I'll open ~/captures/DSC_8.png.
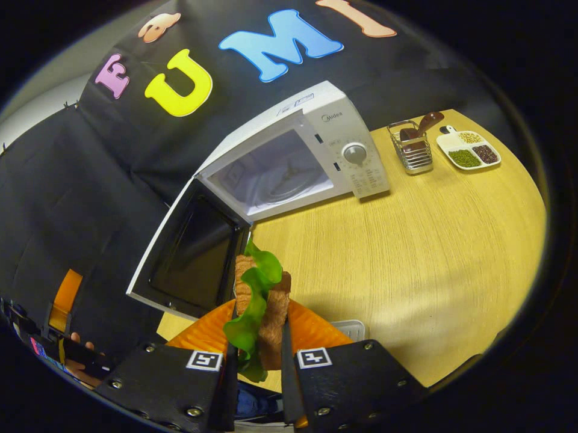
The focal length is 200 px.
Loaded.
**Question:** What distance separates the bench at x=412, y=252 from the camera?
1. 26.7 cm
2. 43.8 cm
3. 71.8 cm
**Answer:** 1. 26.7 cm

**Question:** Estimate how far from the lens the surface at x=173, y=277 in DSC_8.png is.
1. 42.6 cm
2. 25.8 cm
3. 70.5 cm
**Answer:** 2. 25.8 cm

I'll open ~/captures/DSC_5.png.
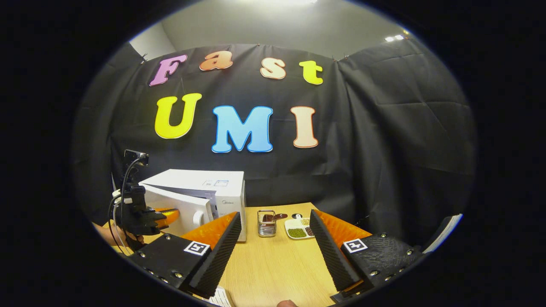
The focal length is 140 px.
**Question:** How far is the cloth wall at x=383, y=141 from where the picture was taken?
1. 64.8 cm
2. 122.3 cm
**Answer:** 1. 64.8 cm

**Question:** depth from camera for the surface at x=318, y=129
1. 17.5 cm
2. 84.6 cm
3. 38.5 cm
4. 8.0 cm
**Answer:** 2. 84.6 cm

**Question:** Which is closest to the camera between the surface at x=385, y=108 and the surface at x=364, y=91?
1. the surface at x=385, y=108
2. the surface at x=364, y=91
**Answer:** 1. the surface at x=385, y=108

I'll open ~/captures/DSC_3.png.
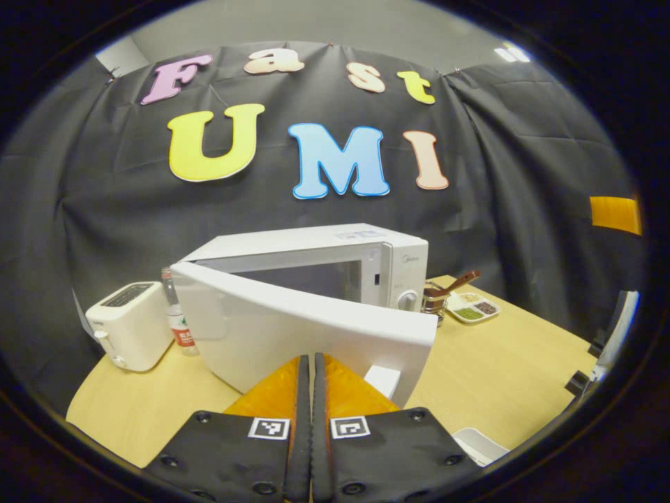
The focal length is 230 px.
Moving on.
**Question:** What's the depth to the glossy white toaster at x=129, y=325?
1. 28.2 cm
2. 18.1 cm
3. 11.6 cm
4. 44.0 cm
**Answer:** 1. 28.2 cm

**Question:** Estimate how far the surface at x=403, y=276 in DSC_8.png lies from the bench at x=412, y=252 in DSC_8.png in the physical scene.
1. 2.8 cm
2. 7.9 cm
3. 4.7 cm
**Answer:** 3. 4.7 cm

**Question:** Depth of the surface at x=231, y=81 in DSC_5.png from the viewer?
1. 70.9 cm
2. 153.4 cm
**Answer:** 1. 70.9 cm

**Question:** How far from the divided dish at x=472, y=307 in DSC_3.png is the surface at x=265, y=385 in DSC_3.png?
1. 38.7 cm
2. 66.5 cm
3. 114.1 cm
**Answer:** 2. 66.5 cm

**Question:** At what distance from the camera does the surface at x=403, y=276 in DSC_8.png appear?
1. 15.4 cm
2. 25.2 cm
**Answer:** 2. 25.2 cm

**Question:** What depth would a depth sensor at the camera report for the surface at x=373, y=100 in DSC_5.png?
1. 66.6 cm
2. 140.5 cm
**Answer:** 1. 66.6 cm

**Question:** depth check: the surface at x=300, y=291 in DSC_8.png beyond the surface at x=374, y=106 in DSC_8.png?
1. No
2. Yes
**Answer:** 1. No

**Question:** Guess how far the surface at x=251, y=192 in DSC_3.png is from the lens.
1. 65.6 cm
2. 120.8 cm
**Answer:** 1. 65.6 cm

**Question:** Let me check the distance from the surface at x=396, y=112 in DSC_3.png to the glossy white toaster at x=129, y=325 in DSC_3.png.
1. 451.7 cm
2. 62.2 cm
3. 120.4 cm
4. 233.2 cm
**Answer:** 3. 120.4 cm

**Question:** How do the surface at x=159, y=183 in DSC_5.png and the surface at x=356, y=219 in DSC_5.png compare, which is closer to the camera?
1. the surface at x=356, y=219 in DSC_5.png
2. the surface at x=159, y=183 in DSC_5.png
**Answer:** 2. the surface at x=159, y=183 in DSC_5.png

